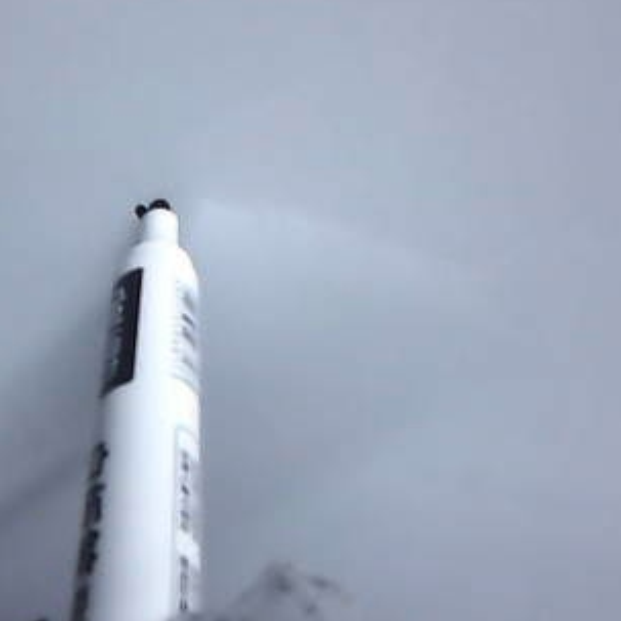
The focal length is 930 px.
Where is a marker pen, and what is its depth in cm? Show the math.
Pixel: (138, 556)
Opposite edges: (86, 482), (200, 498)
Apparent span = √((200 − 86)² + (498 − 482)²) = 115 px
Actual span ≈ 1.4 cm
Distance = focal length × actual span ÷ apparent span = 930 × 1.4 ÷ 115 = 11.3 cm
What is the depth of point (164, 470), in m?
0.117
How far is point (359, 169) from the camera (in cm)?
16.1
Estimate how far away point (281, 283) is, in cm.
17.0
